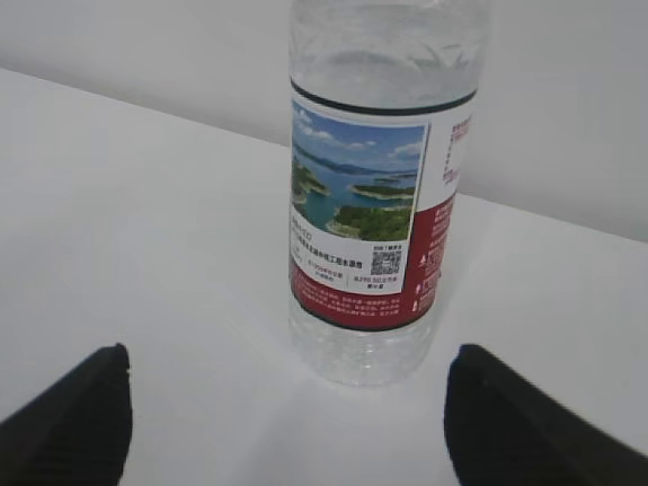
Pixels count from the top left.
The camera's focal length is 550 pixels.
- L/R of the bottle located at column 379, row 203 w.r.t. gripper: right
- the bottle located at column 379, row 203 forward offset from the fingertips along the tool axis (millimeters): 71
